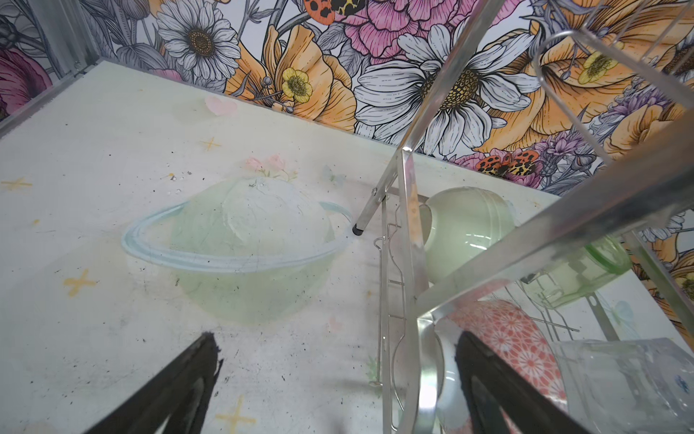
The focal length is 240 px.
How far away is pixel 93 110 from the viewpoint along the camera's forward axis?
0.338m

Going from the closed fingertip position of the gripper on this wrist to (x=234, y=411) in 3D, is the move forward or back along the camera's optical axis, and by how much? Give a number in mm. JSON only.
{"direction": "forward", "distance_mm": 117}

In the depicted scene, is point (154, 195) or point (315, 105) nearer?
point (154, 195)

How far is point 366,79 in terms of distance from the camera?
0.453 metres

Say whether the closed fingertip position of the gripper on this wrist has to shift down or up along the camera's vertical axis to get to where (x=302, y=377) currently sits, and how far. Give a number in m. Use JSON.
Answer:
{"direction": "down", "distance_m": 0.104}

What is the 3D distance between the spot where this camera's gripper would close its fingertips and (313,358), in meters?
0.185

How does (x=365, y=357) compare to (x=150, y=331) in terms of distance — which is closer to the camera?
(x=150, y=331)

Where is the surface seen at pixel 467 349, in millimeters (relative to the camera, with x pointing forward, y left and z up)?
(90, -48, -49)

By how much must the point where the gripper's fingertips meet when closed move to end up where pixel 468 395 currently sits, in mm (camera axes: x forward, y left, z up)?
(-5, -48, -13)

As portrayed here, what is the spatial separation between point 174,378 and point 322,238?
0.269 metres

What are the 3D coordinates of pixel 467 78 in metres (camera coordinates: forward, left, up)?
(0.448, -0.238, 0.225)

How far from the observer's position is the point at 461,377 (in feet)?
0.308

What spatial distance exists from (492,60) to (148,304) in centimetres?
59.1

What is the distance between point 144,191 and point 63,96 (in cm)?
19.5

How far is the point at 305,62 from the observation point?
434 mm

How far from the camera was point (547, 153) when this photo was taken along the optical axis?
22.55 inches

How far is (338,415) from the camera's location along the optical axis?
232 millimetres

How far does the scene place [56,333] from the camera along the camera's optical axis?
20.3 centimetres

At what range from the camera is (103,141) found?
0.316 meters

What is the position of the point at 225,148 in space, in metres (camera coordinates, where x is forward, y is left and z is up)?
(0.375, 0.174, 0.087)

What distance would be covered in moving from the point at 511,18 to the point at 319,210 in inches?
16.18

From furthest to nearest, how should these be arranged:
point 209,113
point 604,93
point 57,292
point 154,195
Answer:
1. point 604,93
2. point 209,113
3. point 154,195
4. point 57,292

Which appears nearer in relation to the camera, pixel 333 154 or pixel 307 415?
pixel 307 415

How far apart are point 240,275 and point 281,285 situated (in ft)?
0.155

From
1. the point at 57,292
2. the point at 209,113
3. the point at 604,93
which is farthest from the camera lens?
the point at 604,93

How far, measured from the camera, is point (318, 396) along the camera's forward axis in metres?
0.235

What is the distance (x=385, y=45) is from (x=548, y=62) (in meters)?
0.292
